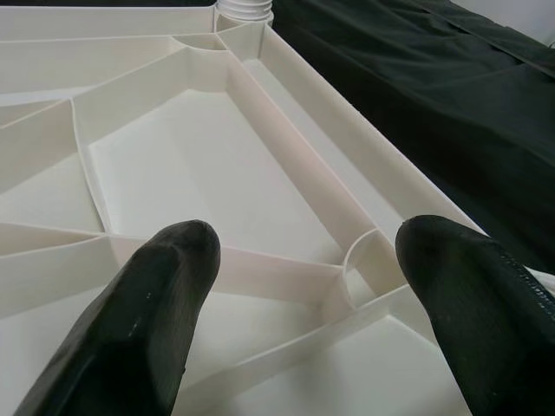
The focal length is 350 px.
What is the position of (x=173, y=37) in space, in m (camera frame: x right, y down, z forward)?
(-0.078, -0.122, 0.256)

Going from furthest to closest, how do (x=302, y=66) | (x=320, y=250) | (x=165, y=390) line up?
(x=302, y=66) > (x=320, y=250) > (x=165, y=390)

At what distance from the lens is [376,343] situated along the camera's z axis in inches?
5.90

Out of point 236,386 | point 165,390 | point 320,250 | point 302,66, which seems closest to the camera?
point 165,390

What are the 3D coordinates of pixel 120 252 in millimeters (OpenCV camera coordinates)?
(-64, 18, 141)

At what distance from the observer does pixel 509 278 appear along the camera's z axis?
0.07m

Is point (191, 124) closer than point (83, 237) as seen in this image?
No

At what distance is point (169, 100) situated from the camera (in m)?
0.26

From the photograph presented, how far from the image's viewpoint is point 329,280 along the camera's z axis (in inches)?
6.13

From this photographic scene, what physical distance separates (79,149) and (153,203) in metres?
0.05

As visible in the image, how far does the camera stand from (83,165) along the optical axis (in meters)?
0.19

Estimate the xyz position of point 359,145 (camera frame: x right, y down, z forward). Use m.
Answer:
(0.052, -0.041, 0.238)

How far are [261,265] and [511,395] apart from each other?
100mm

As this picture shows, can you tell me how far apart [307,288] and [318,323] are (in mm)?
16

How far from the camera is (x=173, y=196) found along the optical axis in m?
0.20

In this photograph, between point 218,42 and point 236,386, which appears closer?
point 236,386

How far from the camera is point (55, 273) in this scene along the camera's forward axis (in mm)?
135

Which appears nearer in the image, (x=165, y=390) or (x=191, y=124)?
(x=165, y=390)

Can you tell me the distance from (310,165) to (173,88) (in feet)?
0.40

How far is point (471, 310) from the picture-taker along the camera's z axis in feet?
0.23

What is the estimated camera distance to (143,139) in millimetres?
226

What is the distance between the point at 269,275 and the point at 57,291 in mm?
85
